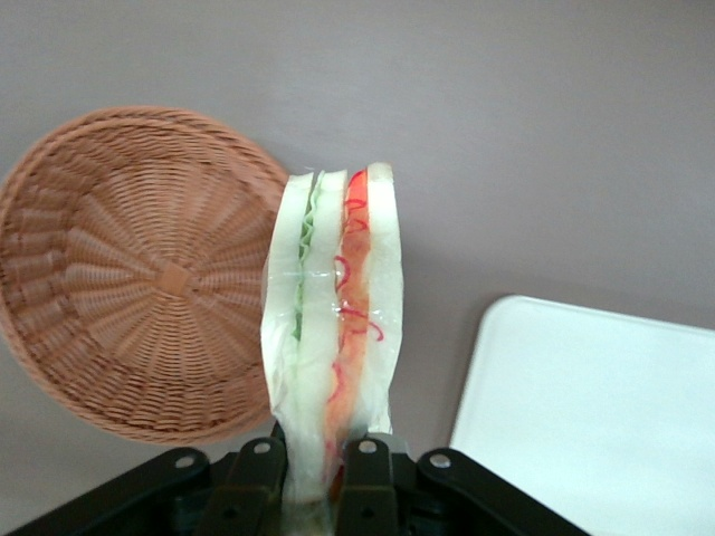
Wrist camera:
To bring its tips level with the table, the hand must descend 25.6 centimetres.
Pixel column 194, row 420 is 4.2 centimetres above the table.
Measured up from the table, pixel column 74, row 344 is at 2.3 centimetres.
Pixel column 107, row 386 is 3.1 centimetres above the table.
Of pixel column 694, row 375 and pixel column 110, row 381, pixel column 110, row 381 is higher.
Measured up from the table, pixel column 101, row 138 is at 4.6 centimetres.
